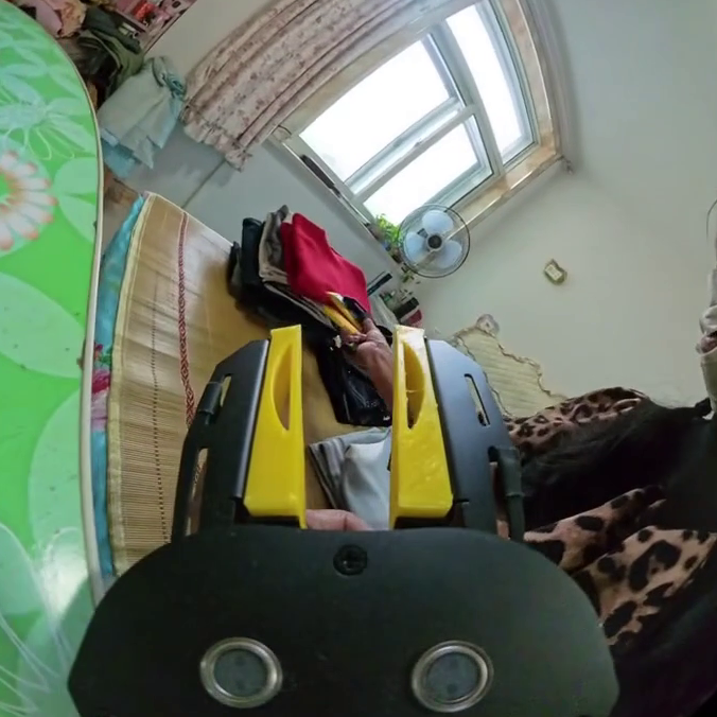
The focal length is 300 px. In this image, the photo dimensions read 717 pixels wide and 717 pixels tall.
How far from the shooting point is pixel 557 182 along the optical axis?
8.085 feet

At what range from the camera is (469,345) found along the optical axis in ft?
9.11

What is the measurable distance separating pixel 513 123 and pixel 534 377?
2565 mm

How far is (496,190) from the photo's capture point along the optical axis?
2.65 m

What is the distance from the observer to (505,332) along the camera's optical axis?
2.61 m

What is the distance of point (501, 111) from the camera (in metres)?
2.10

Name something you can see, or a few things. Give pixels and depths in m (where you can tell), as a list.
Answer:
- leopard-print sleeve [630, 545]
- fan [432, 240]: 2.241 m
- window [418, 132]

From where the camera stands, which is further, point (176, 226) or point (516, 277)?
point (516, 277)

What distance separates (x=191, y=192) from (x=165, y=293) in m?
1.36

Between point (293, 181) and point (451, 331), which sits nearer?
point (293, 181)

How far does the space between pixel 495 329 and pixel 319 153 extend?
2.20m

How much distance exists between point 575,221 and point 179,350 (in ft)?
11.12

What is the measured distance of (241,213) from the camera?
5.613ft

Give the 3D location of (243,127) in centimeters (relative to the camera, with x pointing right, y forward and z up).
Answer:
(-62.6, 125.9, 127.4)

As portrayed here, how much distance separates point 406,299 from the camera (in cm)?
326.8

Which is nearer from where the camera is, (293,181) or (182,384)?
(182,384)

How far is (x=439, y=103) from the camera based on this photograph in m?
1.99

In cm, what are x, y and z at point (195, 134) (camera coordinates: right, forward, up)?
(-80.7, 107.7, 111.5)
